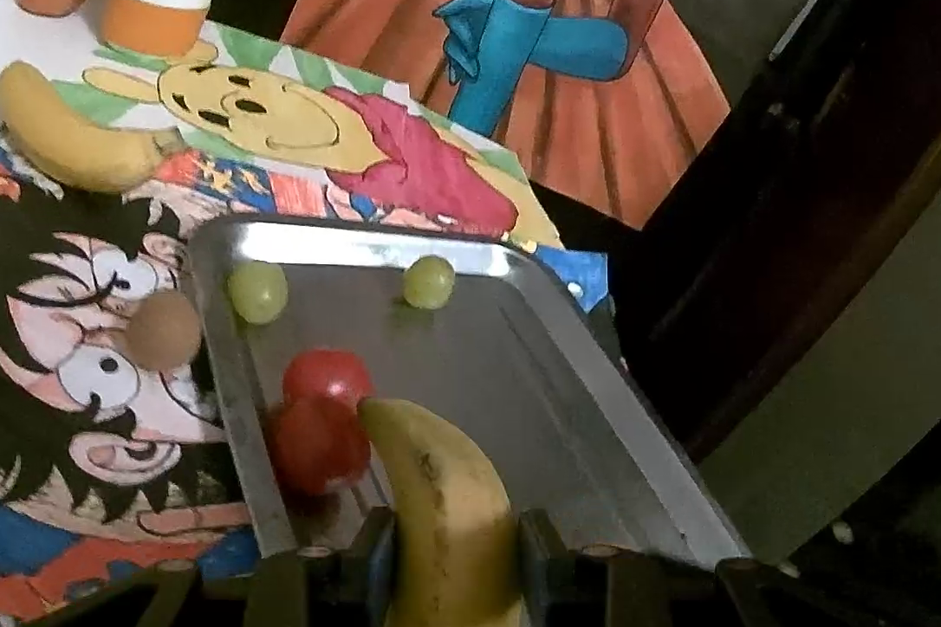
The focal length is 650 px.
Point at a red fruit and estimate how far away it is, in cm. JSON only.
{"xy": [318, 442], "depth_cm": 19.5}
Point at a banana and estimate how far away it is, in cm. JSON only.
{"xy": [72, 150], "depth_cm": 23.8}
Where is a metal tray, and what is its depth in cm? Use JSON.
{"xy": [510, 365], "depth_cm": 30.7}
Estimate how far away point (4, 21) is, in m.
0.34
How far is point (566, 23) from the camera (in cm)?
71.7
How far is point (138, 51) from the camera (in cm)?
38.5
